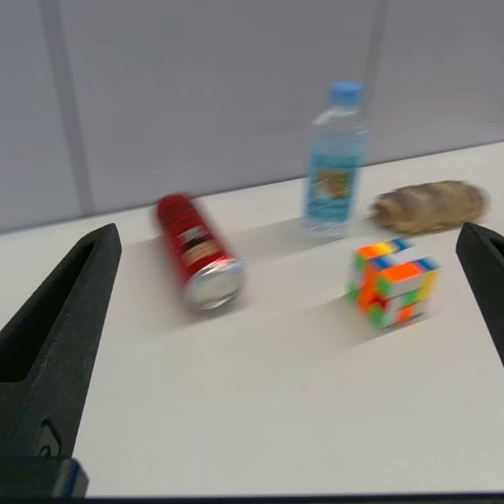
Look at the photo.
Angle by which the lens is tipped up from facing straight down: 55°
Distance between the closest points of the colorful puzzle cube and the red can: 10.5 cm
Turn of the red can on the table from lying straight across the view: 61°
